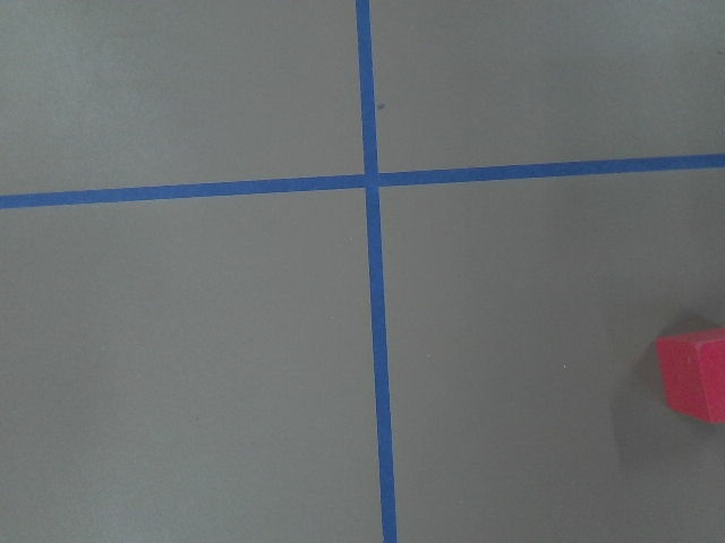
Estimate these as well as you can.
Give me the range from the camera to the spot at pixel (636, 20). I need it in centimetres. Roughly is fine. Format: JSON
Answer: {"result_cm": 39}
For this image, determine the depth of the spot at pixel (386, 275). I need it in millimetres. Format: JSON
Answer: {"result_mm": 383}
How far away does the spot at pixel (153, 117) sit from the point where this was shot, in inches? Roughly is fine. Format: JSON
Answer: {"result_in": 16}
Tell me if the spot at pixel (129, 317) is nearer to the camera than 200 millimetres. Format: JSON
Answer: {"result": false}
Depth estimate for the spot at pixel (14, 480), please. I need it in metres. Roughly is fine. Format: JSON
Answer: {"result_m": 0.39}
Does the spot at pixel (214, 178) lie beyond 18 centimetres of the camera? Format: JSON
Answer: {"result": true}
